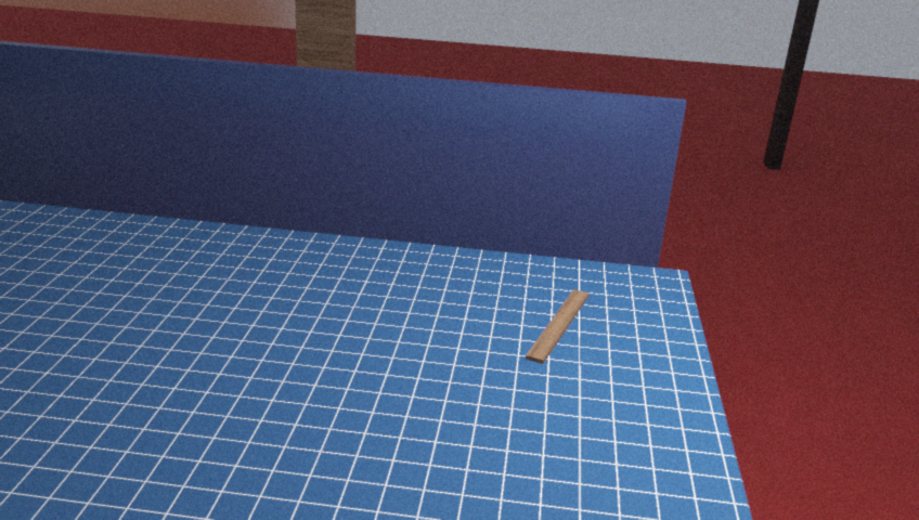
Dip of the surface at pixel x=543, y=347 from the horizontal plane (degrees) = 1
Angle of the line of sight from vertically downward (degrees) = 64
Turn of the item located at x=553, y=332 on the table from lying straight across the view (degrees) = 66
